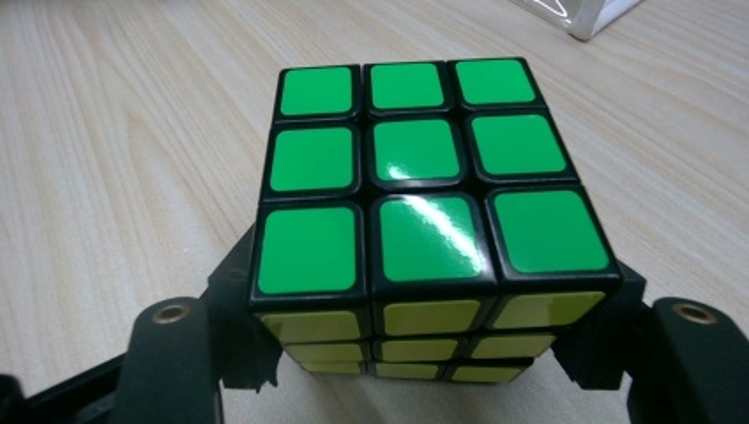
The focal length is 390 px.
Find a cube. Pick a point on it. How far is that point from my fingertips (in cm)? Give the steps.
Where the fingertips would meet: at (404, 234), depth ≈ 11.2 cm
Cube: at (433, 260), depth ≈ 5.9 cm
Forward = object depth - fingertip depth = 5.9 - 11.2 = -5.3 cm
Right of the fingertips ≈ 0.0 cm
Down from the fingertips ≈ 0.1 cm
Total distance = √(forward² + right² + down²) = √((-5.3)² + 0.0² + 0.1²) = 5.3 cm
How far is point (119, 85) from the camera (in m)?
0.174
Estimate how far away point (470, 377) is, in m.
0.096
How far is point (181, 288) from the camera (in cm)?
11.9
